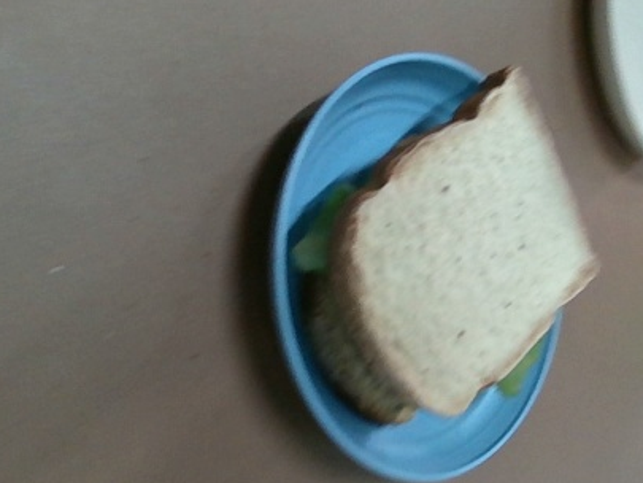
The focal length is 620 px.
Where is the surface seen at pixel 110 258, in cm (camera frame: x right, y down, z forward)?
(-7.5, 0.6, 22.1)

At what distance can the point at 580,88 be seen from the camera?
43.1 centimetres

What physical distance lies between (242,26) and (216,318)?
12.1 cm

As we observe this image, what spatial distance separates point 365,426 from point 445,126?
0.448 ft

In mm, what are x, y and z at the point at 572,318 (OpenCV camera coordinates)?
(171, 52, 408)

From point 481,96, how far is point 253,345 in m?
0.150

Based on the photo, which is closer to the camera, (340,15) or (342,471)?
(342,471)

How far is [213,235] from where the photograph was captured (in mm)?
247

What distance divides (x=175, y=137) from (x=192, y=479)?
131mm

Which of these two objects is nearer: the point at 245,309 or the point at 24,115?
the point at 24,115

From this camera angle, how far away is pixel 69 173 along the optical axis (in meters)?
0.215

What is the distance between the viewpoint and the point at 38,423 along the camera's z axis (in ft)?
0.659

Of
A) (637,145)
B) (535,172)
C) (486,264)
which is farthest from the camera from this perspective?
(637,145)

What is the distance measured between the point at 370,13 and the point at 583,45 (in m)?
0.206

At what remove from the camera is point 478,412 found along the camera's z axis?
1.044ft

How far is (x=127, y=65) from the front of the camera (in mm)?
232

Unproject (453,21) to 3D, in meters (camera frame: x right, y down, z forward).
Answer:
(0.073, -0.121, 0.349)

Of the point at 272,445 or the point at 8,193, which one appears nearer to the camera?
the point at 8,193

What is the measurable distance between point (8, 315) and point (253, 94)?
129 mm

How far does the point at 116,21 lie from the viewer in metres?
0.231

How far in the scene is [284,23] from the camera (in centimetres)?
27.8

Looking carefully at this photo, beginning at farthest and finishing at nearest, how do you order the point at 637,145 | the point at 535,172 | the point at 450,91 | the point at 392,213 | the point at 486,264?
the point at 637,145, the point at 450,91, the point at 535,172, the point at 486,264, the point at 392,213

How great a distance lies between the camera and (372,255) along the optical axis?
0.230 metres
